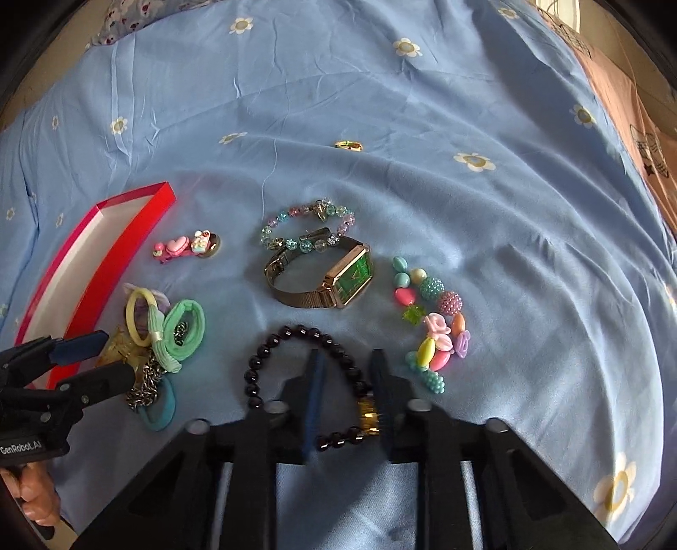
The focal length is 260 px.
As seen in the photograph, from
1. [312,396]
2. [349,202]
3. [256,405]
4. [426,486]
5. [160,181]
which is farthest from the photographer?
[160,181]

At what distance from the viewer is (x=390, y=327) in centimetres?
13.2

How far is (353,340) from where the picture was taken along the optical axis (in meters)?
0.13

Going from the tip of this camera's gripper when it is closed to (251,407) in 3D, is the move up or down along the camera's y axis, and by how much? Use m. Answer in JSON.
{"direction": "down", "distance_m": 0.020}

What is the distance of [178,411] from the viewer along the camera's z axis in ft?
0.36

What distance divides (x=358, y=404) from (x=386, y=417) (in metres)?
0.03

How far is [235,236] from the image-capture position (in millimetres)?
192

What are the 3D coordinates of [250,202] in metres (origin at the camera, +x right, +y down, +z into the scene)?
(-0.083, -0.078, 0.210)

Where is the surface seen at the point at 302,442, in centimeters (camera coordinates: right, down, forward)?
(-1.2, 4.4, 6.6)

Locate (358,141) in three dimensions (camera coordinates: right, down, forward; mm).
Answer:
(17, -172, 263)

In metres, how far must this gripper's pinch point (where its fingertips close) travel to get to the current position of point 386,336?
0.02

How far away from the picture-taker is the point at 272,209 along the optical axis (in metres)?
0.20

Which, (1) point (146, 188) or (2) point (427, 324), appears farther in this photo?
(1) point (146, 188)

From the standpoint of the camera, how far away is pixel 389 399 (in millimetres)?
84

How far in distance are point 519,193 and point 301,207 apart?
19.5 centimetres

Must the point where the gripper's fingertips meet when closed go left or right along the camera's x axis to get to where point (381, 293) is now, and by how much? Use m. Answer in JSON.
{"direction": "right", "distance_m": 0.020}

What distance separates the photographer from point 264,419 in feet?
0.23

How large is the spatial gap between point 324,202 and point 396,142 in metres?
0.14

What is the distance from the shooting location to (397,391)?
8.9 centimetres

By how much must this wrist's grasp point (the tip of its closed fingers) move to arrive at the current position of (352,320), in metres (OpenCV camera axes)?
(0.003, -0.021, 0.008)

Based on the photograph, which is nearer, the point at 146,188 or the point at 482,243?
the point at 482,243

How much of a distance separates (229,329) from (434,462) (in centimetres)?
12.8

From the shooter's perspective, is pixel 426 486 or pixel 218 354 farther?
pixel 218 354

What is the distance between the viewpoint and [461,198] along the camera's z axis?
0.555 feet

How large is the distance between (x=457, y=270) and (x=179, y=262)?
21.3 cm

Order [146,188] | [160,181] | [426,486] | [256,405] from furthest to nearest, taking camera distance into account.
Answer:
1. [160,181]
2. [146,188]
3. [256,405]
4. [426,486]

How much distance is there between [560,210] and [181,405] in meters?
0.32
